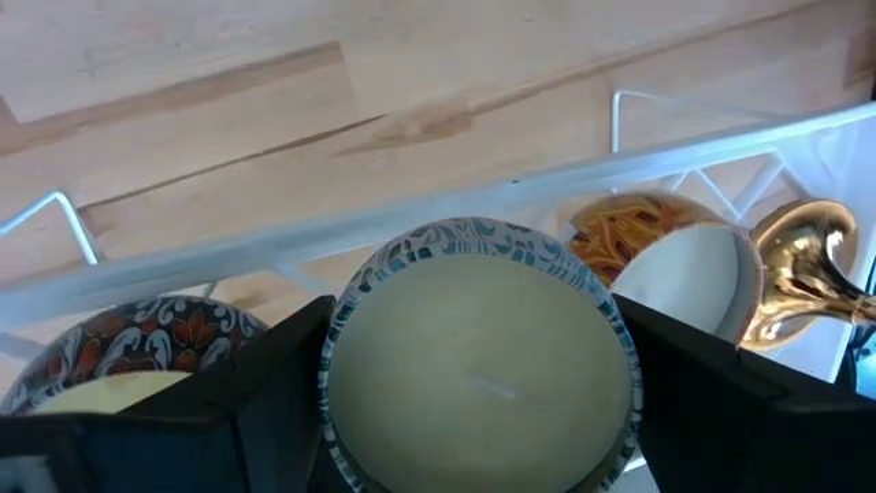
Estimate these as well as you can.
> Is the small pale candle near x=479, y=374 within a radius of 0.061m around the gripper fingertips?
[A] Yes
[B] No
A
